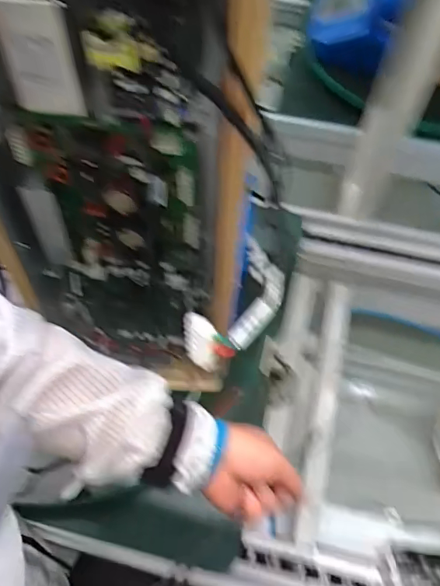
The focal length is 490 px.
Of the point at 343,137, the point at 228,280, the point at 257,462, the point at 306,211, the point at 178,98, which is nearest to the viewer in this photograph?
the point at 178,98

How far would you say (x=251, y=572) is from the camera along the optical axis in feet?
2.279

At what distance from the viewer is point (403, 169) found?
1.347 metres

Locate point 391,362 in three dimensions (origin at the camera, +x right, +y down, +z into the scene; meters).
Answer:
(0.502, 0.205, 1.432)

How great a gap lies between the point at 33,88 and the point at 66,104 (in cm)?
2.7

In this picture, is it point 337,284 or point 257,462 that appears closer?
point 257,462

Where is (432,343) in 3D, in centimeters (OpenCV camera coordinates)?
(61.4, 14.6, 141.8)

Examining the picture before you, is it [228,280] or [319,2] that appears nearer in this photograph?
[228,280]

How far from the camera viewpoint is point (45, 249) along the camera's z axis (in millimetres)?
549

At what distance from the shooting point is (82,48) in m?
0.359

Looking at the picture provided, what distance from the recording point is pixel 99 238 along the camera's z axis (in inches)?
22.66

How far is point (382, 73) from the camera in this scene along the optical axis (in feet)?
3.776

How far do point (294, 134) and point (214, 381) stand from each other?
30.51 inches

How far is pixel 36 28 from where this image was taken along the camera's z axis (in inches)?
13.68

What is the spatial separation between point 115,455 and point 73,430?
0.043 meters

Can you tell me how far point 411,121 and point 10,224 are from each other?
3.373 ft

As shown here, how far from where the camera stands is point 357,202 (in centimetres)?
149.9

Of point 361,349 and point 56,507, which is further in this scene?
point 361,349

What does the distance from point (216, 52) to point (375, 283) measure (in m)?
0.837

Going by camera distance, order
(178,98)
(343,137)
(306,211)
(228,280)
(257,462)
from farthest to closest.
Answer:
(343,137) → (306,211) → (228,280) → (257,462) → (178,98)

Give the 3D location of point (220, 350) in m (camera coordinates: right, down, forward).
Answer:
(0.000, 0.048, 0.403)

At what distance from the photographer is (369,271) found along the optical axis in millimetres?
1067

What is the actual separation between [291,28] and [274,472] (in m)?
1.607
